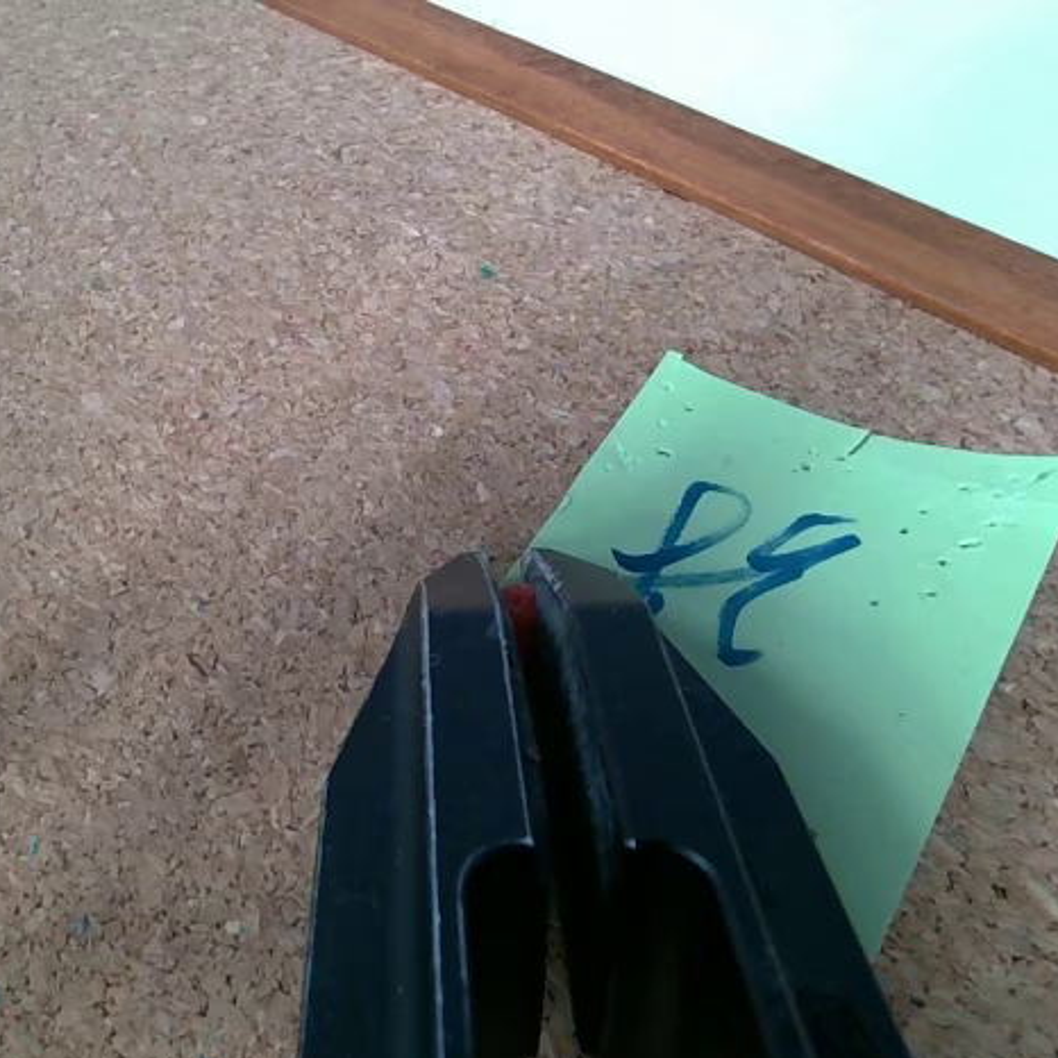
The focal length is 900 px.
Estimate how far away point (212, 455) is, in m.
0.124
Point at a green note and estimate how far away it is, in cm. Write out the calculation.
Location: (845, 573)
Opposite edges: (551, 520), (981, 708)
Apparent size = sqrt((981 - 551)**2 + (708 - 520)**2) = 469 px
Real size ~ 5.0 cm
Depth = focal length * real size / apparent size = 900 * 5.0 / 469 = 9.6 cm
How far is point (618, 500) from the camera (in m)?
0.112
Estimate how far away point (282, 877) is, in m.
0.091
